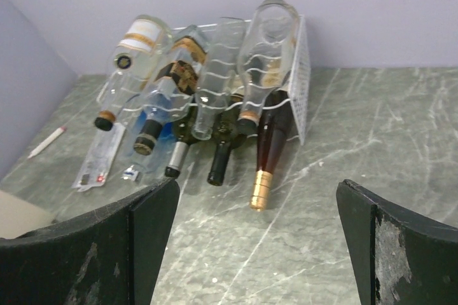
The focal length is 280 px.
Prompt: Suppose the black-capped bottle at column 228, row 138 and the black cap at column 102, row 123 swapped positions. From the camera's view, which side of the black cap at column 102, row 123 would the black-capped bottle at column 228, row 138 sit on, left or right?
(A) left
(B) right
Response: A

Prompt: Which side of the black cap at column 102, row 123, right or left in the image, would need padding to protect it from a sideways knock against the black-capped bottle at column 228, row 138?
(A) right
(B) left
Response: A

